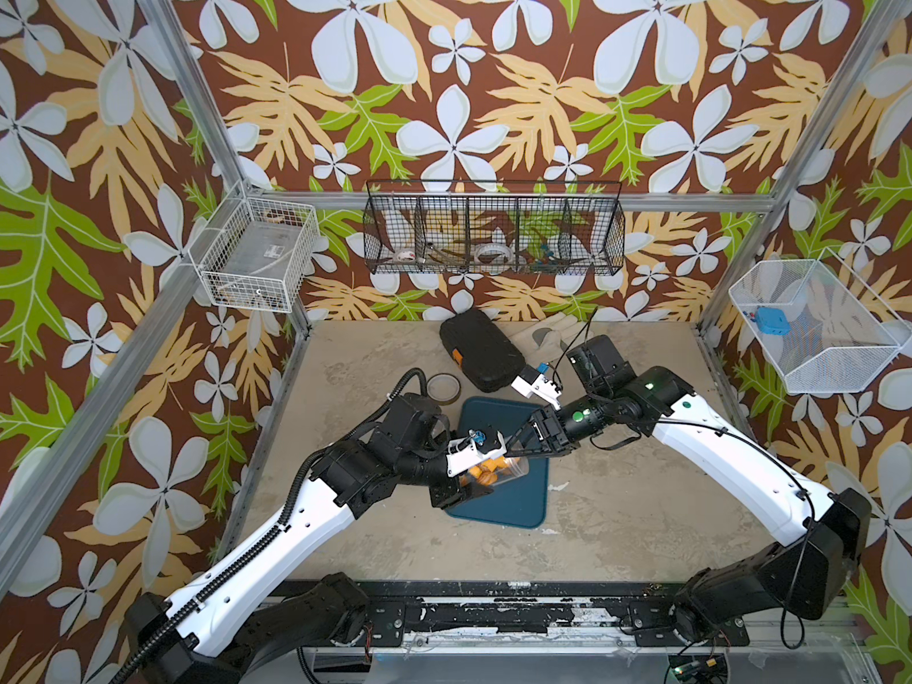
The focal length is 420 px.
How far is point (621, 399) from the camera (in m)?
0.548
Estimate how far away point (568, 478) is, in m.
0.935
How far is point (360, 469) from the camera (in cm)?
50.2
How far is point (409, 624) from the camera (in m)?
0.768
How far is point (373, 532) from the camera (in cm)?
86.2
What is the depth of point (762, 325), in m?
0.871
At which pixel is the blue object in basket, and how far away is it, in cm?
(768, 320), 87.7 cm
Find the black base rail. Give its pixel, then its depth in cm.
(388, 614), 76.5 cm
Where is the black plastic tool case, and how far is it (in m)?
(476, 344), 1.103 m
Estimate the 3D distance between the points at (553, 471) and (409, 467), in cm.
46.2
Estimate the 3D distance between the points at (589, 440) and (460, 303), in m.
0.696
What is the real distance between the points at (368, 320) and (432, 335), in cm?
20.9
